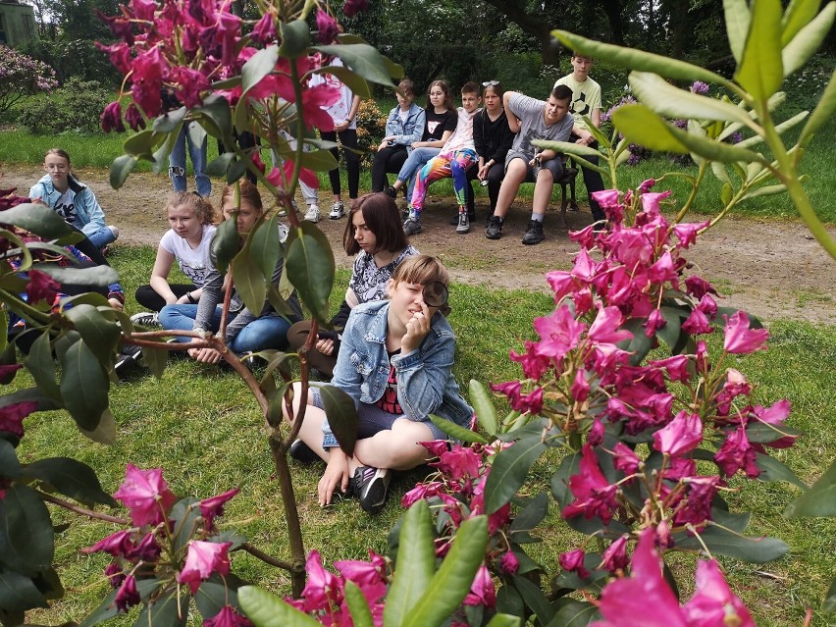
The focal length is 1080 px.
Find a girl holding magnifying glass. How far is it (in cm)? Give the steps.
Location: (390, 385)
Edge pixels: (354, 495), (435, 259)
Span in pixels = sqrt((435 - 354)^2 + (495 - 259)^2) = 250 px
Physical span: about 96.3 cm
Distance from the camera = focal length * physical span / span in pixels = 1080 * 96.3 / 250 = 416.0 cm
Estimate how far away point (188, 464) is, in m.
4.404
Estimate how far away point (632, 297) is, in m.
2.609
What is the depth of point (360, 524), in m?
4.026
